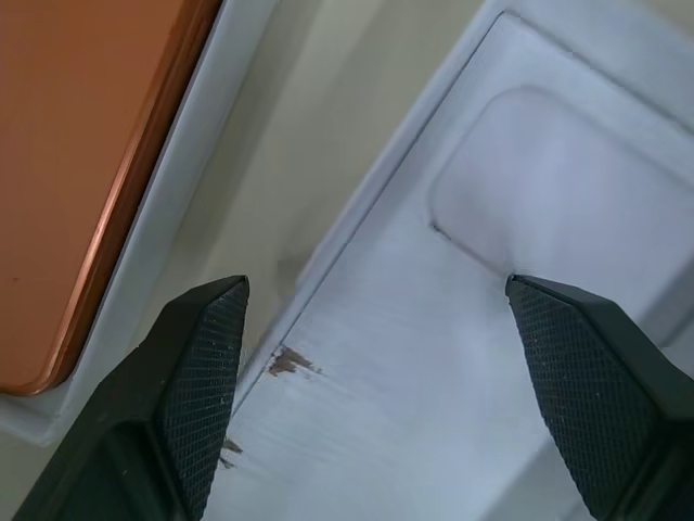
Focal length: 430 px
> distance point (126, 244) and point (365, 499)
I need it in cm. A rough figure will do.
9 cm
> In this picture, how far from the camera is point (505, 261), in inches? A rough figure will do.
I'd say 4 in.
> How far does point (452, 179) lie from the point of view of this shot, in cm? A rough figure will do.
10 cm.
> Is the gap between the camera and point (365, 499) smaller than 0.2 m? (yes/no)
Yes.
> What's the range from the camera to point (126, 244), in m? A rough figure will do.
About 0.10 m.
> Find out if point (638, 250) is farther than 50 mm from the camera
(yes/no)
Yes.
